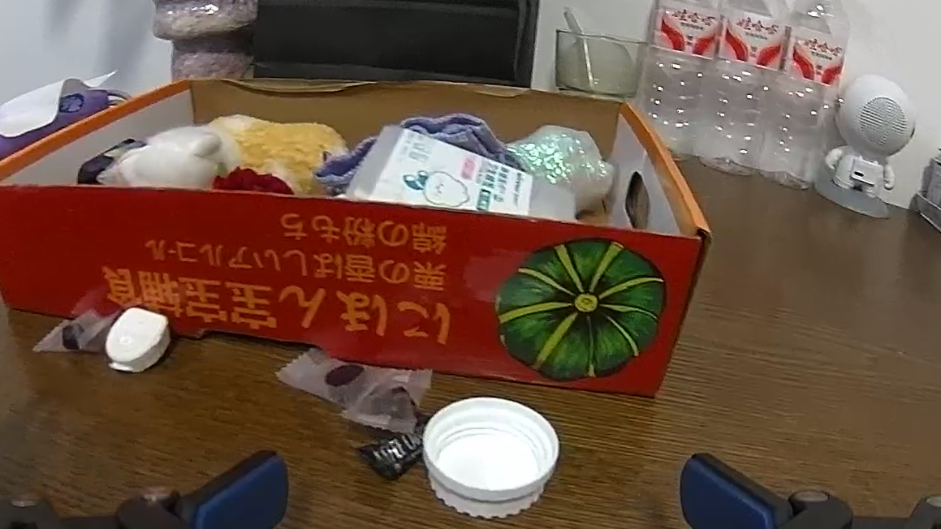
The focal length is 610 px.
### with the small black wrapper as reference, is the white flip cap at column 135, row 341 up or down in the image
(A) down
(B) up
B

### Should the white screw cap at column 491, row 457 go down or up in the frame in order to reach the white flip cap at column 135, row 341?
(A) up
(B) down
A

### Is the 7cm finger gap too small to fit the white screw cap at column 491, row 457?
(A) Yes
(B) No
B

### Is the orange-red cardboard box at column 338, row 282 found to the left or right of the white screw cap at column 491, row 457 in this wrist-cam image?
(A) right
(B) left
B

### Where the white flip cap at column 135, row 341 is the reference, is the orange-red cardboard box at column 338, row 282 right or left of it in the photo?
(A) right
(B) left
A

### The small black wrapper is the destination. Which way should the white flip cap at column 135, row 341 be pushed: left or right?
(A) left
(B) right
B

### Up or down: where is the white screw cap at column 491, row 457 in the image relative to the orange-red cardboard box at column 338, row 282?
(A) down
(B) up
A

